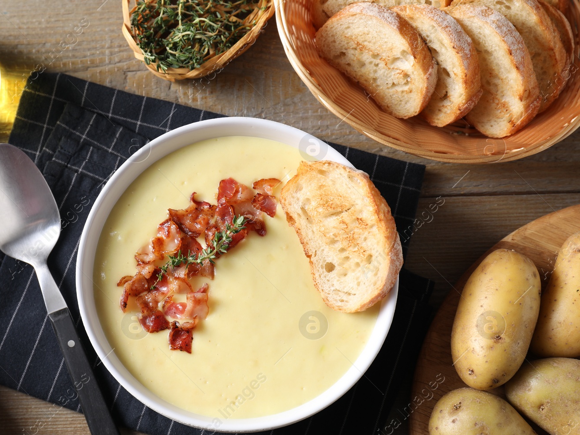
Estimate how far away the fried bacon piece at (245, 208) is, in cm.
67.5
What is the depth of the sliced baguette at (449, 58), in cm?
66.5
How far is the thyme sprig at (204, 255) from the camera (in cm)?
66.4
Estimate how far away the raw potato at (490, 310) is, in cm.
65.6
